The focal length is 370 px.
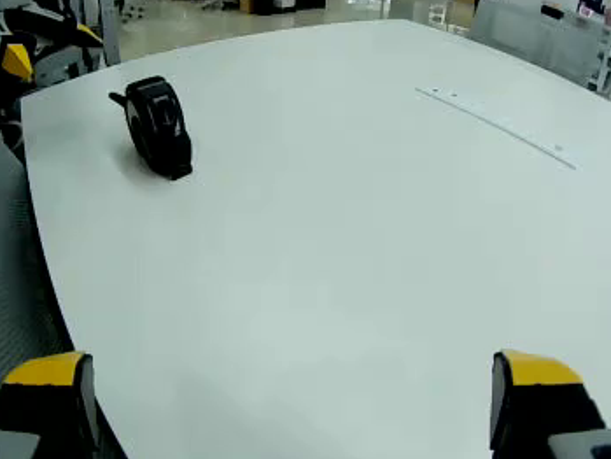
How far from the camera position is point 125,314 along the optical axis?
0.232m

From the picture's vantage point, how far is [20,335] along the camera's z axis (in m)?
0.194

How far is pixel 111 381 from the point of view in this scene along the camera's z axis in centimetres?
19.4

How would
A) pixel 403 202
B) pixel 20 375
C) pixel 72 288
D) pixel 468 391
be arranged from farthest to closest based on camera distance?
pixel 403 202 > pixel 72 288 > pixel 468 391 > pixel 20 375

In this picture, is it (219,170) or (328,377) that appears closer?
(328,377)

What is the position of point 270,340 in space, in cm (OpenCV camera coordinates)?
(-2.2, 7.2, 23.1)

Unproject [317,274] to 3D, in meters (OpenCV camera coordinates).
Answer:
(0.009, 0.033, 0.275)

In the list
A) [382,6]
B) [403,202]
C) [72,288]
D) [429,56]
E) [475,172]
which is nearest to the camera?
[72,288]

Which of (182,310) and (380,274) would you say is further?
(380,274)

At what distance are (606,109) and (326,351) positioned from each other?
3.067ft

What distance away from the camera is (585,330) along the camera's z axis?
0.236 m

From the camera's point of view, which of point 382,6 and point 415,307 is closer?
point 415,307

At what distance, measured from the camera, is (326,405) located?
0.201 metres

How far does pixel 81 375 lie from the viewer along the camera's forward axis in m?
0.090

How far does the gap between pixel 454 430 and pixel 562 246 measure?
0.755ft

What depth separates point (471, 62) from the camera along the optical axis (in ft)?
2.484

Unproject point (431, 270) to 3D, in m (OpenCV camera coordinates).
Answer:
(0.100, 0.034, 0.283)

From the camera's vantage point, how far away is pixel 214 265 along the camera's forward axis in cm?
27.3

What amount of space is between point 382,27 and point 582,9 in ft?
18.499

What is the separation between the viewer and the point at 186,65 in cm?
59.5

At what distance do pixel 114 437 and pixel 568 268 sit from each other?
0.383 m

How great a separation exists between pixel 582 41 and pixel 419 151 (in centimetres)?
97.3

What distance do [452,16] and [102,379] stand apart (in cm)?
549.2
